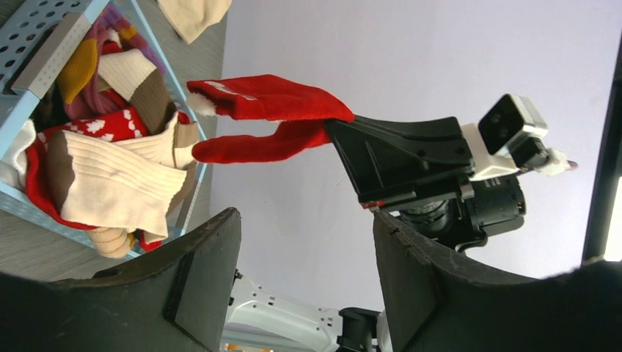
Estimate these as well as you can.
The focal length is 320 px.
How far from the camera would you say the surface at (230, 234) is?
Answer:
About 12.9 centimetres from the camera.
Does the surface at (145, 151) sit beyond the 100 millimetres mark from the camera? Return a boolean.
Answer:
True
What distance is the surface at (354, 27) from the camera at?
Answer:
Approximately 76.9 centimetres.
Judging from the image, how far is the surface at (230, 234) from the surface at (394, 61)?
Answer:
About 74.7 centimetres.
